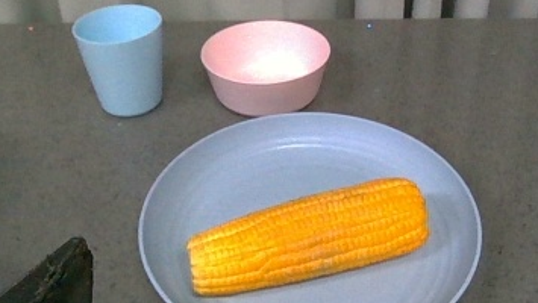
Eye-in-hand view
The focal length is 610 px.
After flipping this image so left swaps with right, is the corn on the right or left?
Left
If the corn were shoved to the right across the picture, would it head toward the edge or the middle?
The edge
